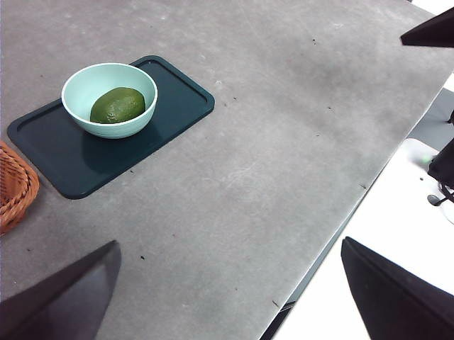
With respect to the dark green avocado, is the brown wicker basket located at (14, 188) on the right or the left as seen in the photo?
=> left
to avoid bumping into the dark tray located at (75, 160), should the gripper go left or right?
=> right
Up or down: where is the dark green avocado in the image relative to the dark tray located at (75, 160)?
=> up
